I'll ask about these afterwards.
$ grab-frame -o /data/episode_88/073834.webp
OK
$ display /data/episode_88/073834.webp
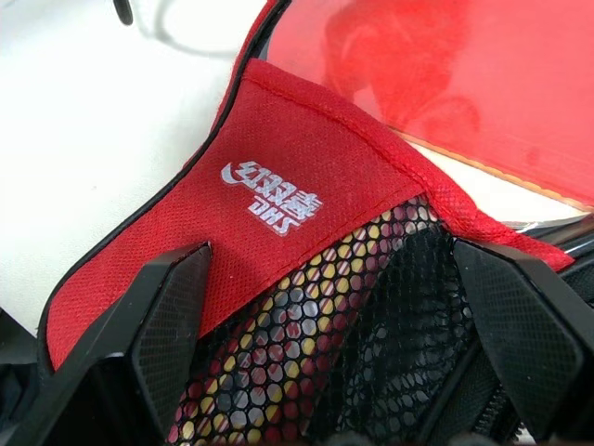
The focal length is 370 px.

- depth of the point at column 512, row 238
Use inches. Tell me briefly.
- Around 3.8 inches.
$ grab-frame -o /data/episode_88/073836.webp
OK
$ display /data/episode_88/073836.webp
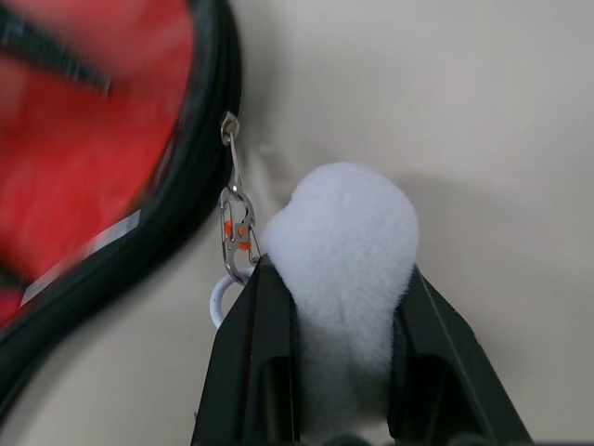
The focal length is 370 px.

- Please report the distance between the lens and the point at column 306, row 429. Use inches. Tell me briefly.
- Approximately 2.6 inches.
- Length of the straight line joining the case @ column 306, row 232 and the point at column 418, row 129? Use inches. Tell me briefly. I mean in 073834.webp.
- Around 2.2 inches.
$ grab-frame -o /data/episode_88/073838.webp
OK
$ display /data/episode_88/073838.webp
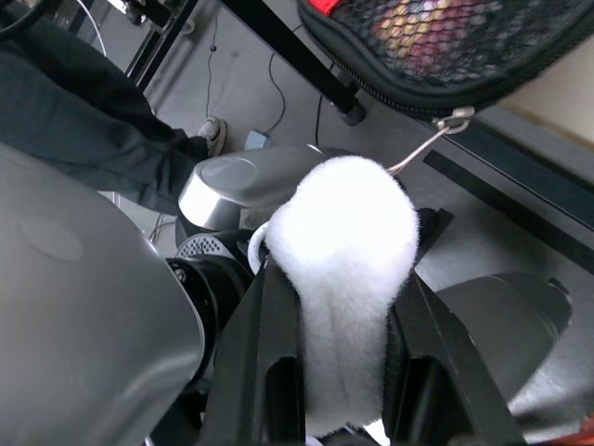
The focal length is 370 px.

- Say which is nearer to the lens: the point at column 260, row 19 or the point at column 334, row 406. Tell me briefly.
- The point at column 334, row 406 sits closer.
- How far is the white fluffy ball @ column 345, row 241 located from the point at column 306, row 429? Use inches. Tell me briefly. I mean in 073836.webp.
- 1.4 inches
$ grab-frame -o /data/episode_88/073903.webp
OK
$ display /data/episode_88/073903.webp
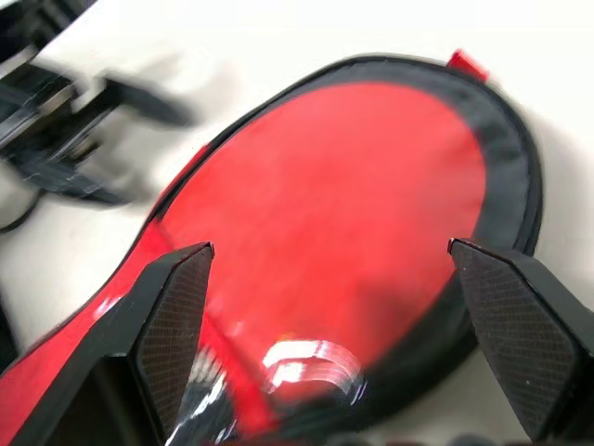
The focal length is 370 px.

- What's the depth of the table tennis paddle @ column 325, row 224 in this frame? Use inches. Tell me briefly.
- It's 6.3 inches away.
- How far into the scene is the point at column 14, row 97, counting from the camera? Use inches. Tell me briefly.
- 8.7 inches, roughly.
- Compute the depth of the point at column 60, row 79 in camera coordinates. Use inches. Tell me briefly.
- It's 9.2 inches away.
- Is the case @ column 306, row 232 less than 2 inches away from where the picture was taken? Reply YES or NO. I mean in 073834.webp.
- NO
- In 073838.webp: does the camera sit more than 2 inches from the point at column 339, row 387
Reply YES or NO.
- YES
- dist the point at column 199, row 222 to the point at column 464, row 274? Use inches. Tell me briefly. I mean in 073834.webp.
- Best guess: 2.9 inches.
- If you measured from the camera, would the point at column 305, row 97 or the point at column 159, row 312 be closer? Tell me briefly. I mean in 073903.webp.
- The point at column 159, row 312 is the nearer one.
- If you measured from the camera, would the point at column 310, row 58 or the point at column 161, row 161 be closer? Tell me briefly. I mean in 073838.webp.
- Looks like the point at column 310, row 58.
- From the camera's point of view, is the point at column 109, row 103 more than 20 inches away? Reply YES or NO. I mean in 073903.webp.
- NO
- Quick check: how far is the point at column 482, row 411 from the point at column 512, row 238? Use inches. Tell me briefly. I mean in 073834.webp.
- Estimated: 1.8 inches.
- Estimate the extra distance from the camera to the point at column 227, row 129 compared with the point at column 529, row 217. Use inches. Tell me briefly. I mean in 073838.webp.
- Around 18.1 inches, I think.
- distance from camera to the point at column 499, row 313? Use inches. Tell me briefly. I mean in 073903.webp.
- Its depth is about 3.1 inches.
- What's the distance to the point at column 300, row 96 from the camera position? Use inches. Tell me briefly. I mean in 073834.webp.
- Looks like 4.8 inches.
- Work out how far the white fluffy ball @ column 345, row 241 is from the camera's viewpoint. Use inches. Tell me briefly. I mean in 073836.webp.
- Approximately 2.7 inches.
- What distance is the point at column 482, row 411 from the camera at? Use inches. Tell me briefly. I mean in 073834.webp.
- I'd estimate 3.6 inches.
